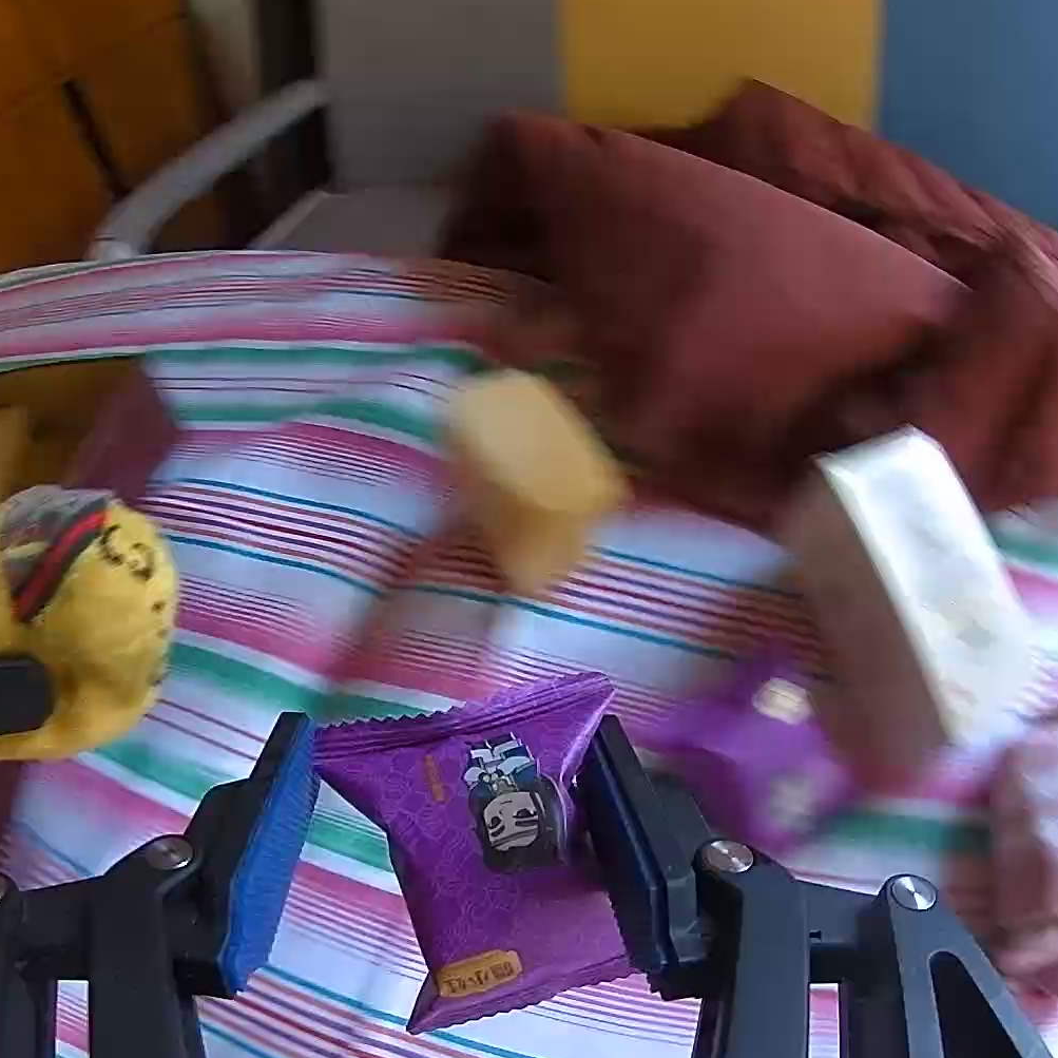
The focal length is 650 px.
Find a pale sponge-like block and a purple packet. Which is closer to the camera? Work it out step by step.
Pale sponge-like block: at (540, 479), depth: about 19.6 cm
Purple packet: at (511, 911), depth: about 9.4 cm
Compare the depths: 9.4 < 19.6
Closer: purple packet
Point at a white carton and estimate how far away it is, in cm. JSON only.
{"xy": [909, 593], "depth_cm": 16.1}
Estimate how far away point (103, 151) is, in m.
0.925
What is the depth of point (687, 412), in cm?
23.0
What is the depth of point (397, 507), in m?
0.281
